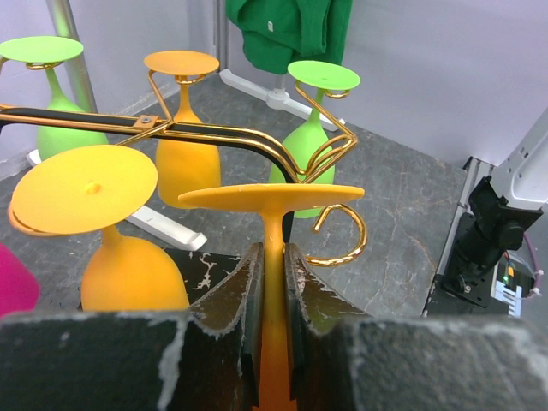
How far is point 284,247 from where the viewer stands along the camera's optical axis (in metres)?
0.14

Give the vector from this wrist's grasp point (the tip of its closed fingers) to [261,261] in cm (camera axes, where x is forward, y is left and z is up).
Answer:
(-3.0, 0.4, -0.1)

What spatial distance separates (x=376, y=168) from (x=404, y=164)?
7.4 centimetres

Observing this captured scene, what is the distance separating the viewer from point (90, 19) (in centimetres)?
59.0

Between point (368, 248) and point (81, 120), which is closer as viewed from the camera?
point (81, 120)

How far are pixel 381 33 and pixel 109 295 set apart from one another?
74.8 centimetres

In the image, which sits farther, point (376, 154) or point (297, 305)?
point (376, 154)

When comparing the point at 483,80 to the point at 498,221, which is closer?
the point at 498,221

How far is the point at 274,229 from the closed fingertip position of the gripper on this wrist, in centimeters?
2.1

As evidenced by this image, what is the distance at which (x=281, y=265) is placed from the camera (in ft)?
0.42

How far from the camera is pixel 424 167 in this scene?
2.434ft

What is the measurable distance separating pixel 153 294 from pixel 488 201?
459 millimetres

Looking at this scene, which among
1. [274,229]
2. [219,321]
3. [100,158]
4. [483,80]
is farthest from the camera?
[483,80]

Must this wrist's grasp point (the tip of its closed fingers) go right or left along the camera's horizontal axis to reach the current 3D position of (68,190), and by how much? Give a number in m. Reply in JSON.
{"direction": "left", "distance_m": 0.116}

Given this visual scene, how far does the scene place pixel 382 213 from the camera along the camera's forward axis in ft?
2.05

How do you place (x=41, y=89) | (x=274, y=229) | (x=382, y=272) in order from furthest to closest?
(x=41, y=89) → (x=382, y=272) → (x=274, y=229)

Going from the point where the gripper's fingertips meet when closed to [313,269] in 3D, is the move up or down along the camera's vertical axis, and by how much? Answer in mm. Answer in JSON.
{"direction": "down", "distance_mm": 81}

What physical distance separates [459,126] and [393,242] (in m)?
0.38

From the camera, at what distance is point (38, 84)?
0.56 meters

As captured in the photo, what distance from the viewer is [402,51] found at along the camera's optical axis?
2.399 ft

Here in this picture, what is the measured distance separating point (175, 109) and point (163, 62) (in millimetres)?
487

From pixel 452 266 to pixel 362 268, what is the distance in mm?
150

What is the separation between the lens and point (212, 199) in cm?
12.3

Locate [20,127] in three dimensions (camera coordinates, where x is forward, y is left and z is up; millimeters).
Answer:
(563, 440, 133)

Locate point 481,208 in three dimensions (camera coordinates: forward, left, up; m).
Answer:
(0.485, -0.296, -0.005)

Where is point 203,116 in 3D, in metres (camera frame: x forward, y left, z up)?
(0.782, 0.178, 0.207)

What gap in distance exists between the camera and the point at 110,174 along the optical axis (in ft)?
0.65
